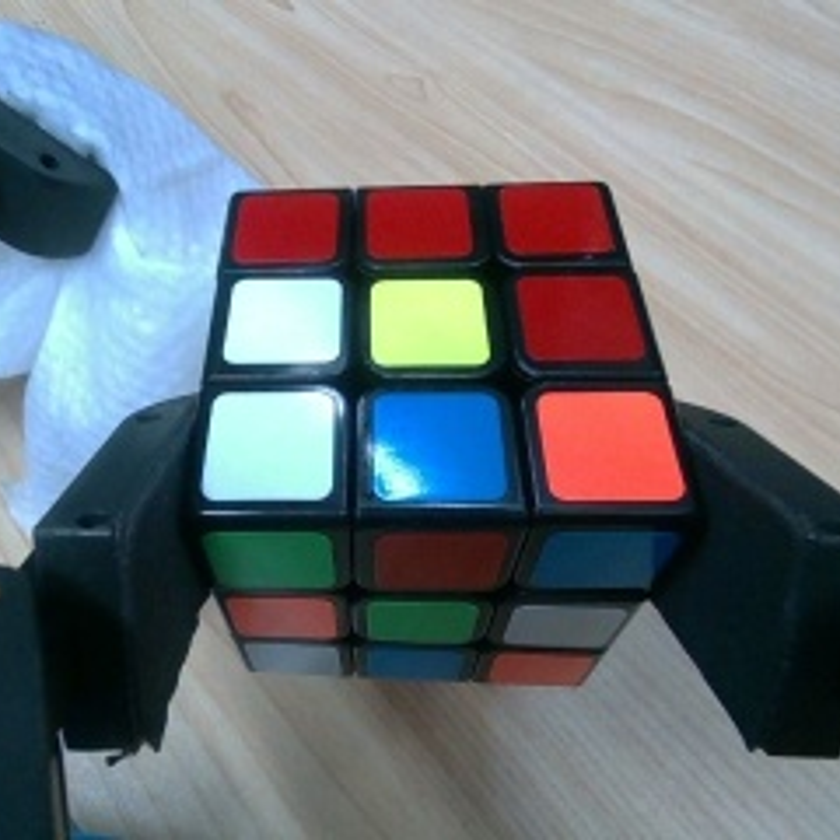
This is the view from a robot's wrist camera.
[request] Suppose a pointer is wrongly resting on the multicoloured puzzle cube at (446, 505) instead of the tissue. To fix it, should it slide right or left in the picture?
[reply] left
[request] Would cropping away the left half of this picture keep the tissue in view?
[reply] no
